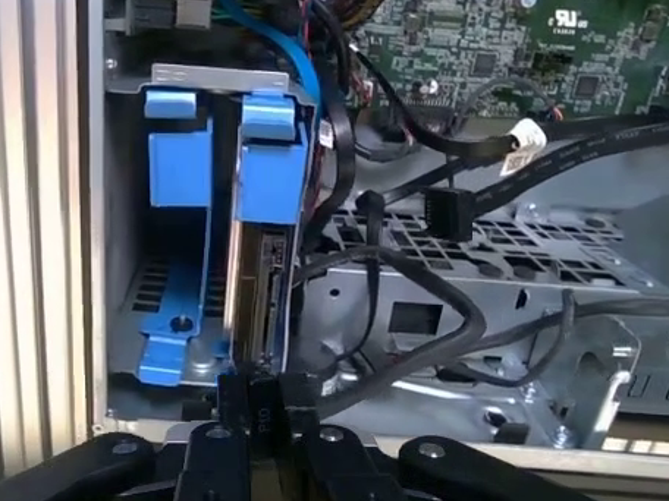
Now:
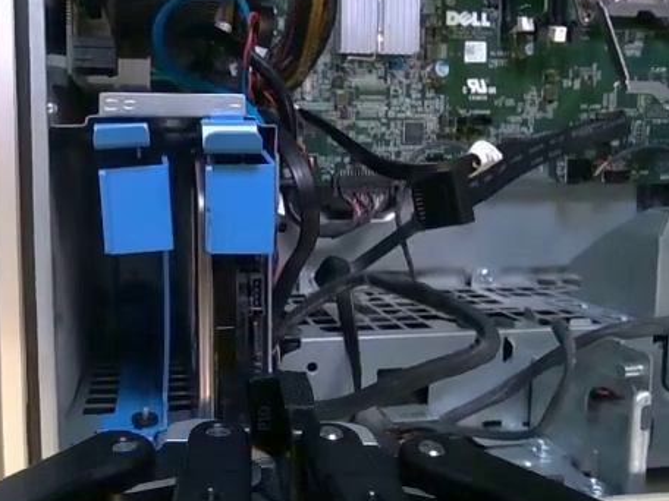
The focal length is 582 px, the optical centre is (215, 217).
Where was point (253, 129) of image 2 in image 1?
[289, 113]
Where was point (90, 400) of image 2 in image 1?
[140, 296]
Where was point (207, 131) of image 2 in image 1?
[246, 114]
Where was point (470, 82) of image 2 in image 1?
[558, 14]
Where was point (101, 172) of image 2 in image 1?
[151, 136]
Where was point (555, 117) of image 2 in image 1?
[647, 59]
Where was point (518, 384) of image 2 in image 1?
[523, 334]
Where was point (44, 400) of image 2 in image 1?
[95, 318]
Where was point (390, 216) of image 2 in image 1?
hidden
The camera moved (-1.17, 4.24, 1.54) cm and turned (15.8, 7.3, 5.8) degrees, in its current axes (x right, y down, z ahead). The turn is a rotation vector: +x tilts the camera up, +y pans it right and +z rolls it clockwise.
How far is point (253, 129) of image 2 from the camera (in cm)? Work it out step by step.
In image 1: (289, 113)
Lens distortion: small
With the camera's turn undone = (289, 113) rotated by (-15.8, -7.3, -5.8) degrees = (211, 272)
Parallax in y = 272 − 129 = 143 px
Pixels from centre = 272 − 217 = 55 px
Depth = (focal length × move down − pixels from centre × move ahead) ÷ parallax = (582 × 4.24 − 55 × 1.54) ÷ 143 = (2467.68 − 84.7) ÷ 143 = 2382.98 ÷ 143 = 16.7 cm
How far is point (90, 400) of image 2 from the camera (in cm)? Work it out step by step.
In image 1: (140, 296)
Lens distortion: small
With the camera's turn undone = (140, 296) rotated by (-15.8, -7.3, -5.8) degrees = (71, 487)
Parallax in y = 487 − 400 = 87 px
Pixels from centre = 487 − 217 = 270 px
Depth = (focal length × move down − pixels from centre × move ahead) ÷ parallax = (582 × 4.24 − 270 × 1.54) ÷ 87 = (2467.68 − 415.8) ÷ 87 = 2051.88 ÷ 87 = 23.6 cm
